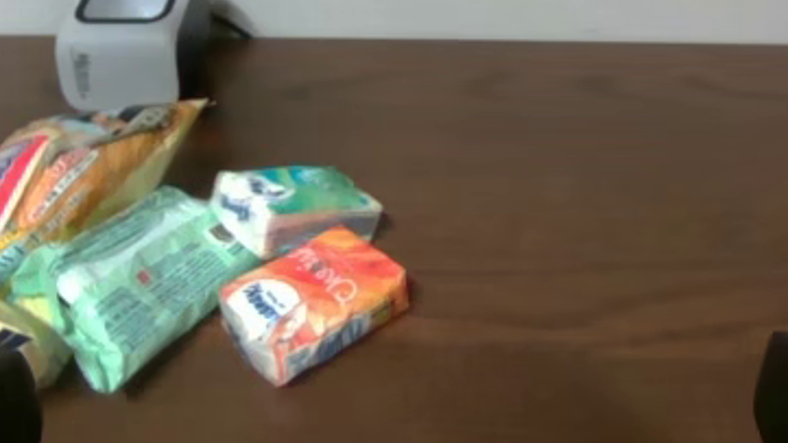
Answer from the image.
Would tapping the teal pack near (129, 282) from the left move it closer to the middle of the image?
Yes
Would someone who claims the teal pack near (129, 282) lies right of the image centre be mistaken?
Yes
